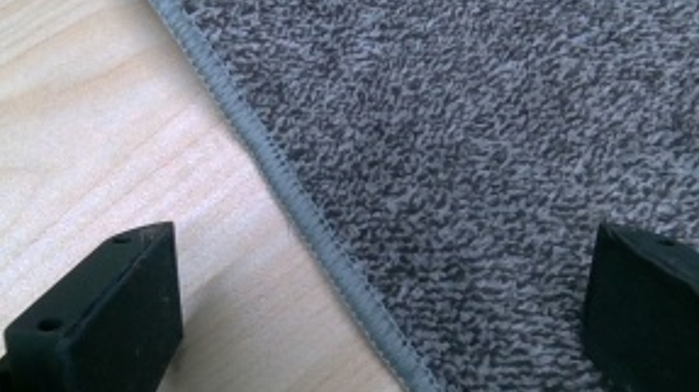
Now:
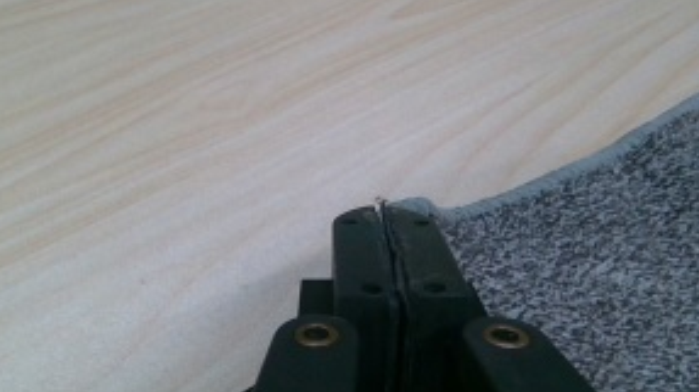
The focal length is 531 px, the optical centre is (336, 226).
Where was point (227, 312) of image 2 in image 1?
out of view
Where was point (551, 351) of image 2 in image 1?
on the gripper
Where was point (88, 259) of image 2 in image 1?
out of view
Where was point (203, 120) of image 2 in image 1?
out of view
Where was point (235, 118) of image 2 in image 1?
out of view
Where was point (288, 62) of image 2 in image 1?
out of view
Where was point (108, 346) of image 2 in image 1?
out of view
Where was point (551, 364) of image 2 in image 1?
on the gripper
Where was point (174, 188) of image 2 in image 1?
out of view
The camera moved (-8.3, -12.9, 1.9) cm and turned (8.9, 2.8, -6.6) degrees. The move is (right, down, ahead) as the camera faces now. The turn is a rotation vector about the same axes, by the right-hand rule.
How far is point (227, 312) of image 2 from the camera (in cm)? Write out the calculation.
Same point in image 1: out of view, so can't triangulate
Estimated depth ≈ 14.9 cm
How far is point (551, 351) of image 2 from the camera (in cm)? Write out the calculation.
Same point in image 1: it moves with the camera, so can't triangulate
Estimated depth ≈ 7.0 cm
